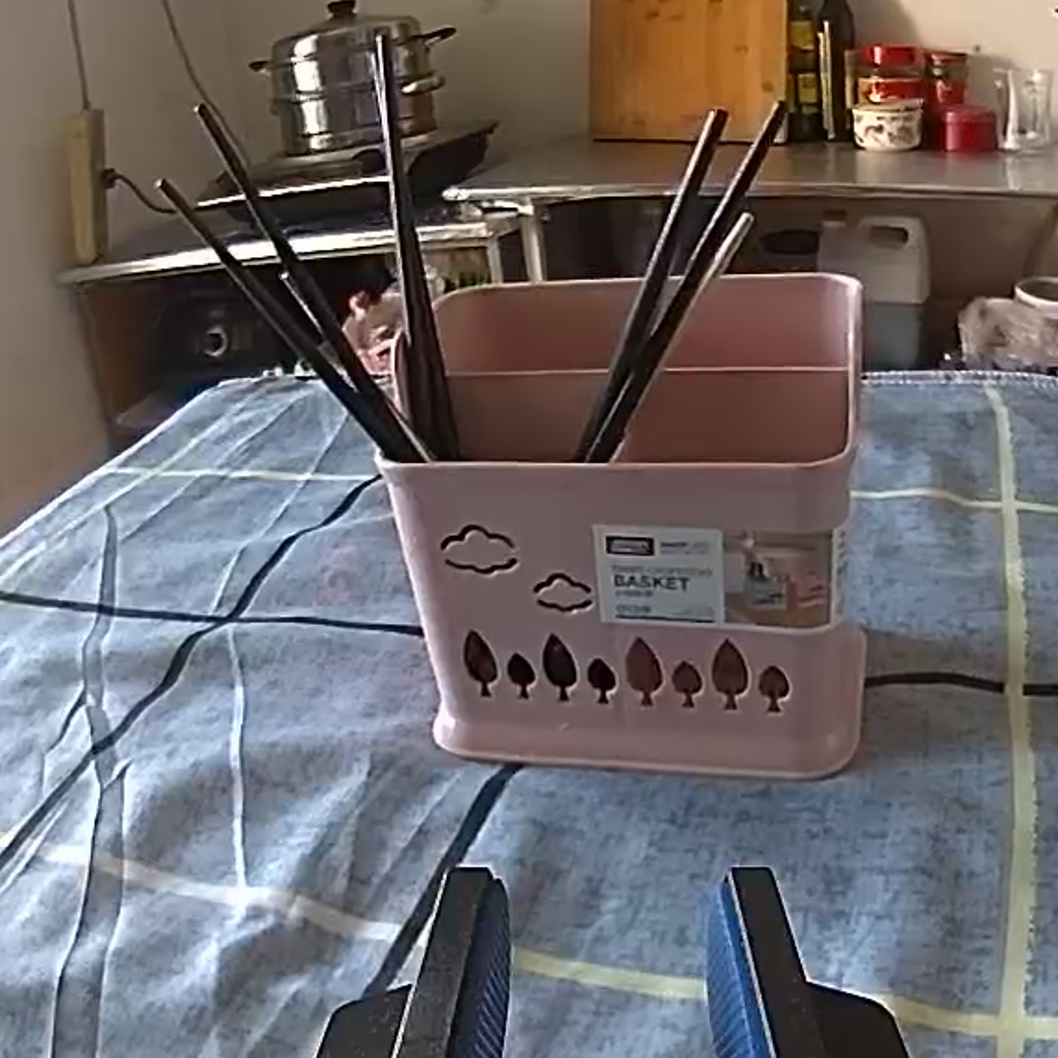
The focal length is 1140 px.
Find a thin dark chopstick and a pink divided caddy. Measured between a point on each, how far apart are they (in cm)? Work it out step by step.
Thin dark chopstick: pixel (642, 315), depth ~ 30.0 cm
Pink divided caddy: pixel (642, 608), depth ~ 35.2 cm
Difference across the image ~ 7.8 cm
Depth difference = 35.2 - 30.0 = 5.2 cm
Straight-line distance = sqrt(difference across the image**2 + depth difference**2) = sqrt(7.8**2 + 5.2**2) = 9.4 cm
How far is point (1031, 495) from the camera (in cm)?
52.3
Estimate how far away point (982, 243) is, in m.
1.593
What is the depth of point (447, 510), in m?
0.350
